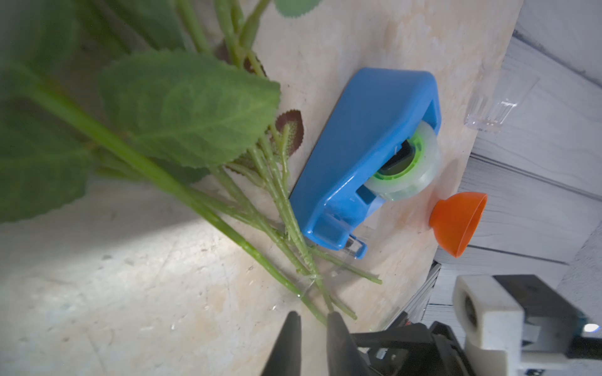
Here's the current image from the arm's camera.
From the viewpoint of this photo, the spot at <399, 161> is 124 mm away.
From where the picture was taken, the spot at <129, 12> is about 61 mm away.
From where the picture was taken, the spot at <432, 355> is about 164 mm away.
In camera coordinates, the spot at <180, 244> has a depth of 101 mm.
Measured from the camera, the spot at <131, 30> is 65 mm away.
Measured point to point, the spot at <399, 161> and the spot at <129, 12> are 128 mm apart.
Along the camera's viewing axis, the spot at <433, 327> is 188 mm out.
